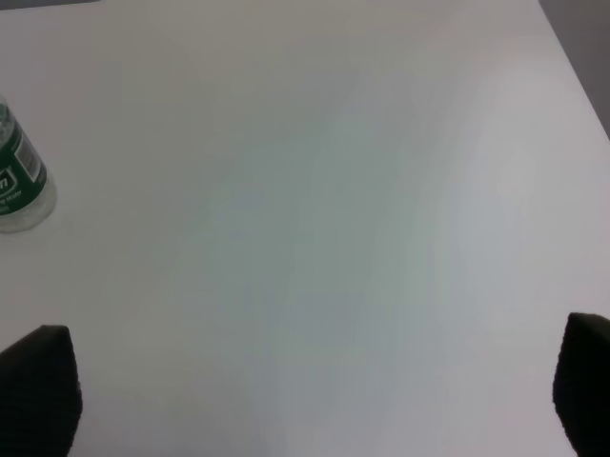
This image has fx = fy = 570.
Along the viewing direction, how far away is the bottle? [inches] Reply in plain English.
It's roughly 15.3 inches from the lens.
How far does the camera sit from the spot at pixel column 337, row 49? [inches] Reply in plain English.
Maybe 21.8 inches.
Check whether the distance from the camera to the spot at pixel column 294, row 146 exceeds 30 inches.
No
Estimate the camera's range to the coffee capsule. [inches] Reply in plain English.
I can't tell, because I don't see any coffee capsule.
